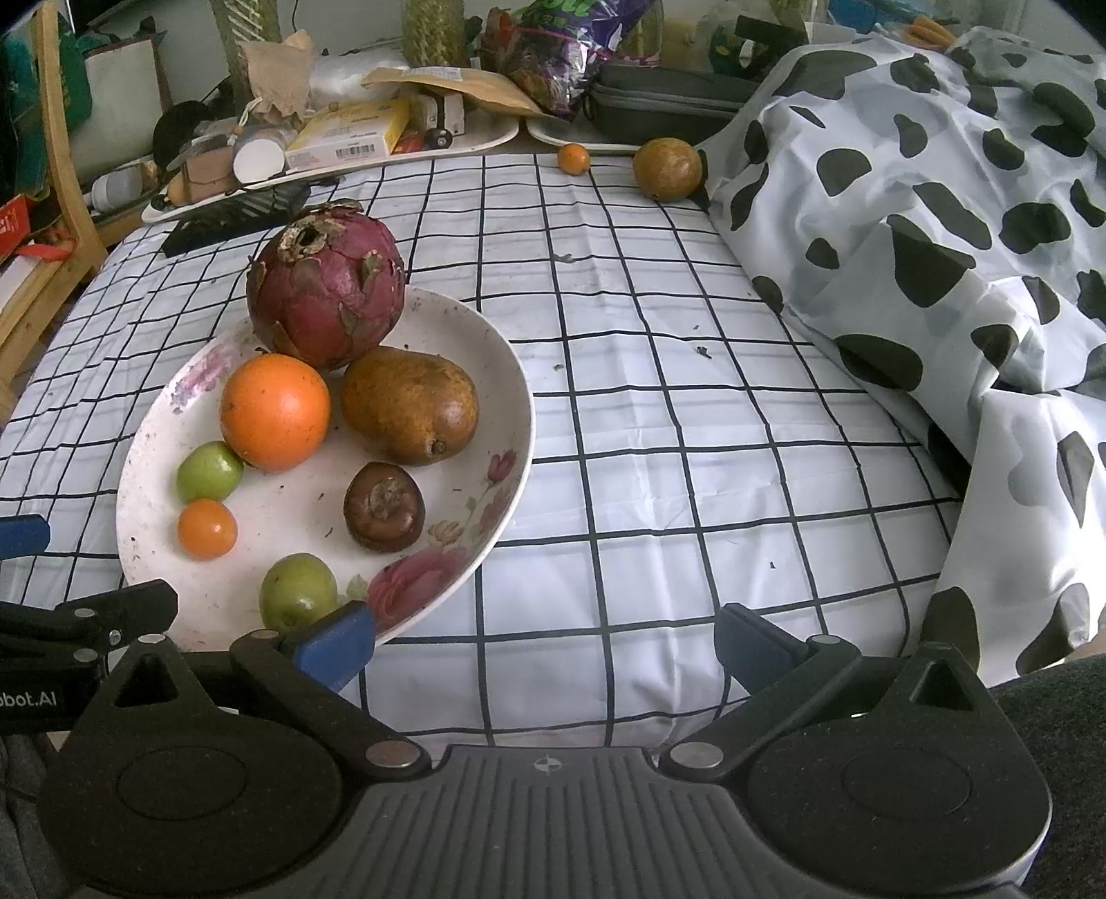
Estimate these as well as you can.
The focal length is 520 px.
From the camera's viewpoint, the farther of the cow-print blanket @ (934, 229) and the dark brown wrinkled fruit @ (384, 507) is the cow-print blanket.
Given the dull yellow-brown round fruit @ (668, 168) and the plate, the farther one from the lens is the dull yellow-brown round fruit.
